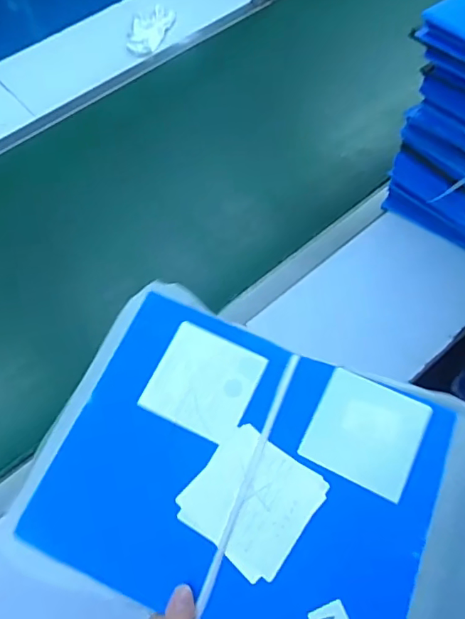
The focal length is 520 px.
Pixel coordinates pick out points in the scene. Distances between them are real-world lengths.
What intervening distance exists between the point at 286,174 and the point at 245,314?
361 mm

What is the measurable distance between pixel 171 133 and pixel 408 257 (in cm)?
57.3

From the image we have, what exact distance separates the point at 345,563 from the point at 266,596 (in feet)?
0.245

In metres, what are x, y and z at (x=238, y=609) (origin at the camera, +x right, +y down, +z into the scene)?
(0.005, 0.255, 0.445)

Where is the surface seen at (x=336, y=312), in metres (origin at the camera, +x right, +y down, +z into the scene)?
(0.183, 0.004, 0.911)

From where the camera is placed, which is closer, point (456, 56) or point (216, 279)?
point (456, 56)

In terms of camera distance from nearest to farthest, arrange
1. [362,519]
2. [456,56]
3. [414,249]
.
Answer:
[362,519]
[456,56]
[414,249]

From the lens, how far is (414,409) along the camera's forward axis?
1.671 feet

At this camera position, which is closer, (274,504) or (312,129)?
(274,504)

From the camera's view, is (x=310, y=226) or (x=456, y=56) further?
(x=310, y=226)

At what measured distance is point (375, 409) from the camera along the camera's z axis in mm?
513

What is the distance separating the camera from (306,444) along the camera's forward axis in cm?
50.3

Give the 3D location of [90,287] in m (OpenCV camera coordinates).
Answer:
(-0.286, -0.045, 1.043)

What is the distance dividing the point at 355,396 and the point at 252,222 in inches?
21.97

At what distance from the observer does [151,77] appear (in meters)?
1.149

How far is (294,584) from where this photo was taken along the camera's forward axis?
45.2cm

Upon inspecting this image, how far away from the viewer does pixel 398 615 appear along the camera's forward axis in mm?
433

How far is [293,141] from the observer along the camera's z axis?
1.103 meters

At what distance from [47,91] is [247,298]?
0.744 metres

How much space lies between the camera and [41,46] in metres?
1.292

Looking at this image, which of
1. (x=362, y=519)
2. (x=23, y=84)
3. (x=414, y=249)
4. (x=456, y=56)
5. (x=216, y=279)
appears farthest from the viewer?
(x=23, y=84)

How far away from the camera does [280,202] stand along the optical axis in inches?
41.48

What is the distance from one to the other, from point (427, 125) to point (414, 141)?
0.046 m
